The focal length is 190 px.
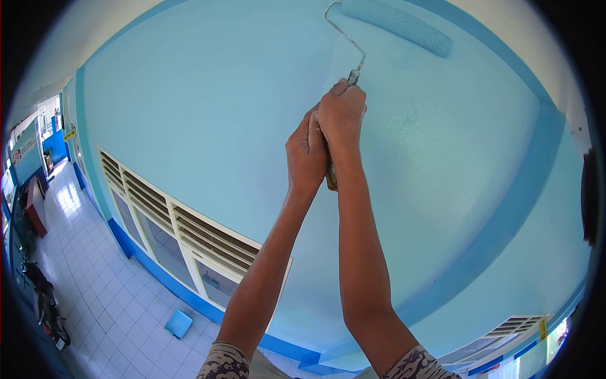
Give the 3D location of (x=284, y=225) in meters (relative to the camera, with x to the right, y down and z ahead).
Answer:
(-0.023, 0.039, 0.273)

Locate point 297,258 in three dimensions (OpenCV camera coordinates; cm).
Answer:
(-1.0, 22.8, 70.3)

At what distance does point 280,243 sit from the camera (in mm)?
271

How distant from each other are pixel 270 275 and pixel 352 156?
19.9cm

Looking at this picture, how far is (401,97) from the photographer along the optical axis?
0.335 metres

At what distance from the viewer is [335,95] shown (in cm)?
24.0

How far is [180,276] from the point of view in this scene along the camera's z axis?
1.576 meters

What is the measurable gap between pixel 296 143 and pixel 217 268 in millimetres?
959

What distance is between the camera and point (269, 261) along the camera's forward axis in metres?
0.265

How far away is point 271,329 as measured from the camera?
4.216 feet

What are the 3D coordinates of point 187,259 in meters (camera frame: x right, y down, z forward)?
(-0.771, 0.422, 1.122)

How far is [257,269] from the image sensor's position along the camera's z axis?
0.883ft

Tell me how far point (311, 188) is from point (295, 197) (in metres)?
0.026

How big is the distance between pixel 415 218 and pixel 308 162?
0.348m

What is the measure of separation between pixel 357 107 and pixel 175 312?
9.465 ft

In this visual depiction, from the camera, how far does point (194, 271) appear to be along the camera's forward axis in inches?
46.55

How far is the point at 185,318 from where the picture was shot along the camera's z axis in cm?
179.6
